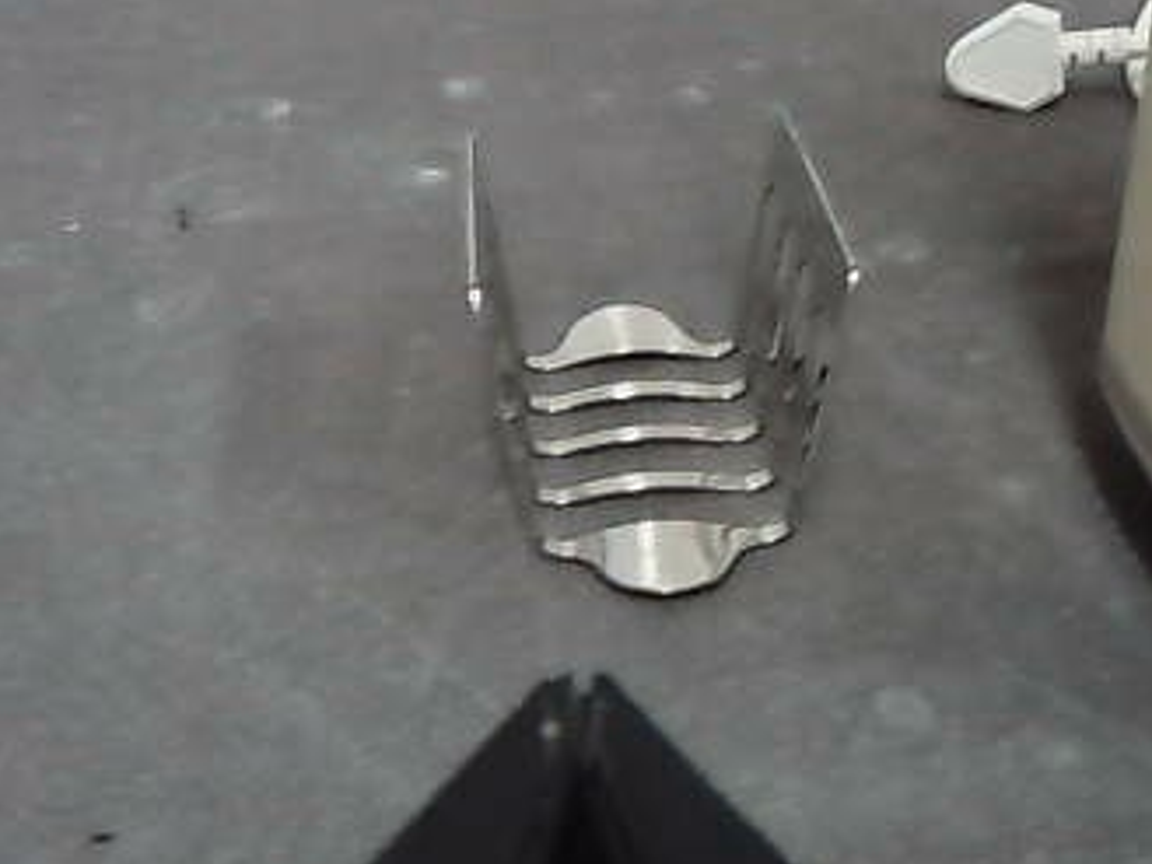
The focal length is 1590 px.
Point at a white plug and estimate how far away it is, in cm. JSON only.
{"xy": [1013, 57], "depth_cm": 51.4}
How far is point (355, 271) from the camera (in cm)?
44.8
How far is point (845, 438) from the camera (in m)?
0.37
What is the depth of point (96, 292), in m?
0.45
